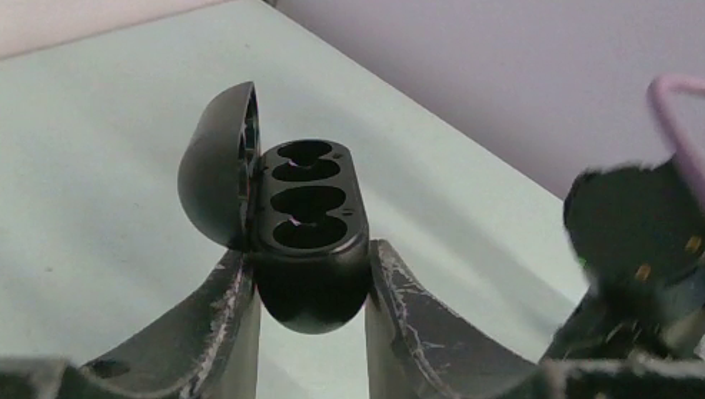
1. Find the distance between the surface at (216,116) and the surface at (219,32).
0.760 m
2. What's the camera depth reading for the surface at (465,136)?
0.899 m
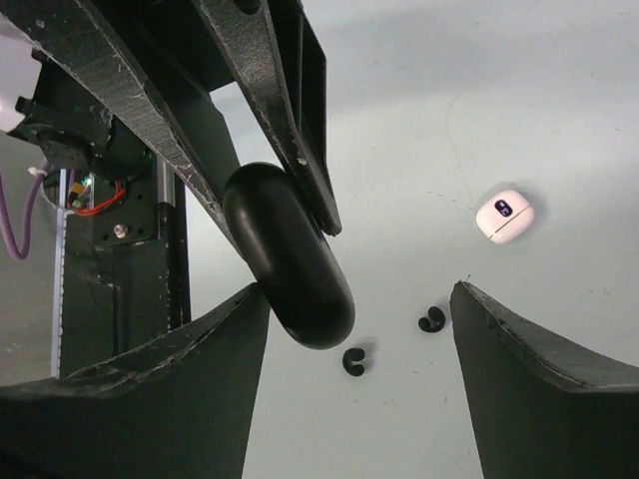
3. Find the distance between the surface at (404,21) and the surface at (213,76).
0.412 m
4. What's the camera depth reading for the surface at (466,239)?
0.429 m
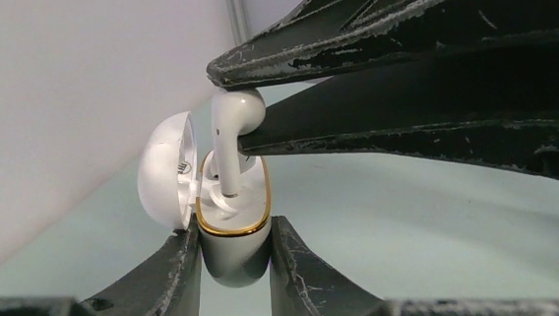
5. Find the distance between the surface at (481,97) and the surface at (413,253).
0.406 m
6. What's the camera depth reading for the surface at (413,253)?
0.480 m
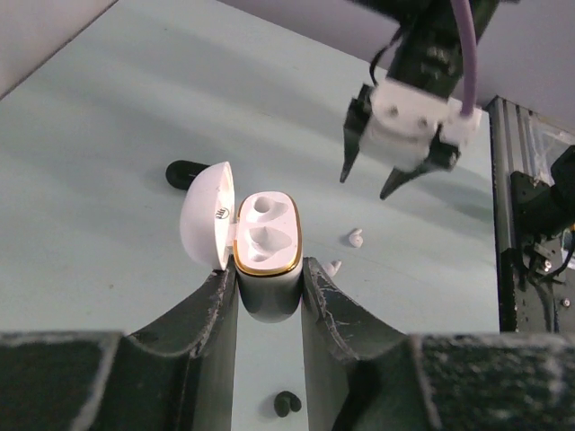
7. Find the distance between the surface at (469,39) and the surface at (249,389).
0.354 m
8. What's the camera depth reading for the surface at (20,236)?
0.399 m
